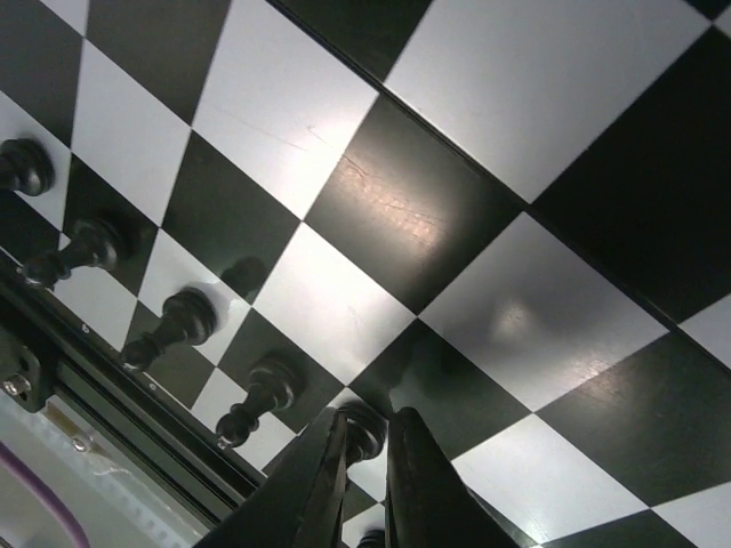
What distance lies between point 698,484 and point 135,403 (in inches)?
8.57

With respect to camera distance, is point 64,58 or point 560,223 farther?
point 64,58

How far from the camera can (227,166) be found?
0.096 metres

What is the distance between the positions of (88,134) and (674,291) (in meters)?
0.130

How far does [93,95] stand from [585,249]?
0.111 m

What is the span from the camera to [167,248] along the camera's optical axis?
118 millimetres

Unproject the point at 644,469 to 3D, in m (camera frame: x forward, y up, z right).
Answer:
(0.089, -0.039, 0.056)

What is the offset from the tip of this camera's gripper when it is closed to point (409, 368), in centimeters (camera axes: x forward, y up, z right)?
(0.6, 1.2, 0.9)

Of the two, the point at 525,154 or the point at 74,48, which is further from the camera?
the point at 74,48

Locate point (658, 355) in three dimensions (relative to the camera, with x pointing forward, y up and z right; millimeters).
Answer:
(77, -14, 51)

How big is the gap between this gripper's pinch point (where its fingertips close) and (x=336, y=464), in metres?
0.022

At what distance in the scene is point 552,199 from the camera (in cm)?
7.2

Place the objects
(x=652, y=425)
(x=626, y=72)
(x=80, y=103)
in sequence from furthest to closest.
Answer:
1. (x=80, y=103)
2. (x=652, y=425)
3. (x=626, y=72)

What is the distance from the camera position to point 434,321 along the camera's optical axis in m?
0.093

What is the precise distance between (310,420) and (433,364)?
0.047m

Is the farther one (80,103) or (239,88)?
(80,103)

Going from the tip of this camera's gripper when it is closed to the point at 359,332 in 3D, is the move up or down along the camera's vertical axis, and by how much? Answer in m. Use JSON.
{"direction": "up", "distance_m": 0.020}

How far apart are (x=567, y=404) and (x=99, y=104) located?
0.123m

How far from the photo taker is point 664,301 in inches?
2.84

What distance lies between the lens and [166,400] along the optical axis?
0.515 feet

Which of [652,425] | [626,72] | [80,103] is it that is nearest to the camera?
[626,72]

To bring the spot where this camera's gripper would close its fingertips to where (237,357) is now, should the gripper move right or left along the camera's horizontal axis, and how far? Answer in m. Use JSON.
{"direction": "left", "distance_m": 0.038}

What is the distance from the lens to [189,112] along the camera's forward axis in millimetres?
94

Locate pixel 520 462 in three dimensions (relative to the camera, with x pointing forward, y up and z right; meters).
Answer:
(0.101, -0.043, 0.035)

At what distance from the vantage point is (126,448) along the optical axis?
0.796 ft

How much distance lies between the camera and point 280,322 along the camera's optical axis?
11.2 centimetres
